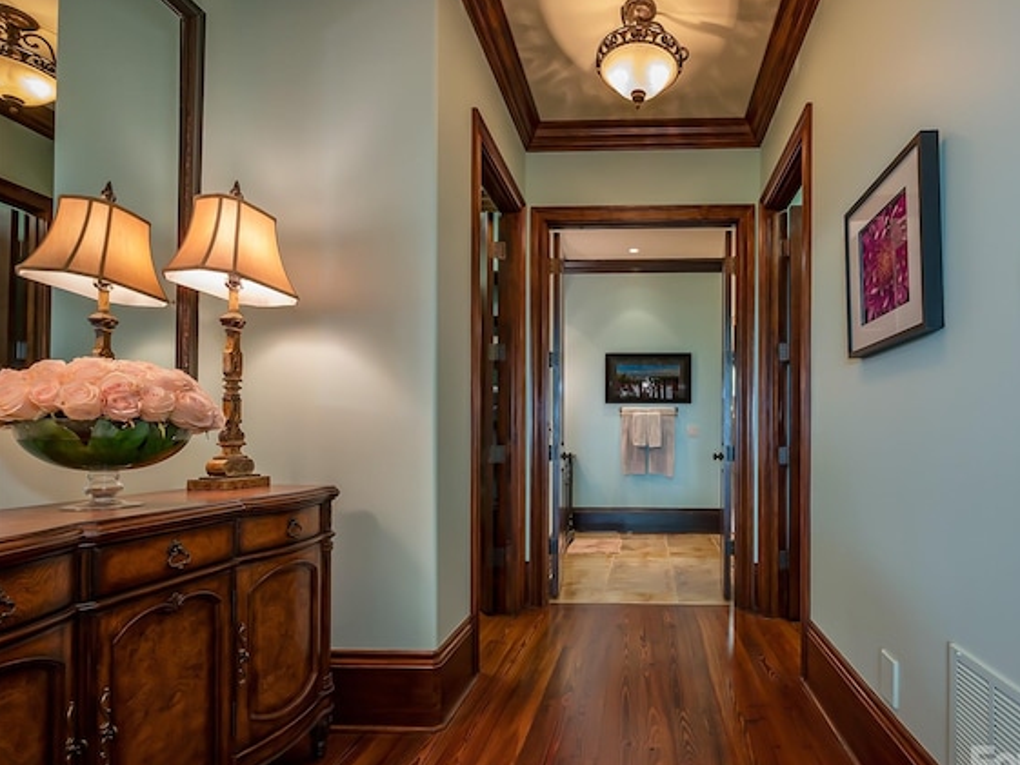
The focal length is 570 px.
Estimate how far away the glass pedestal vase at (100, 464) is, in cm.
123.9
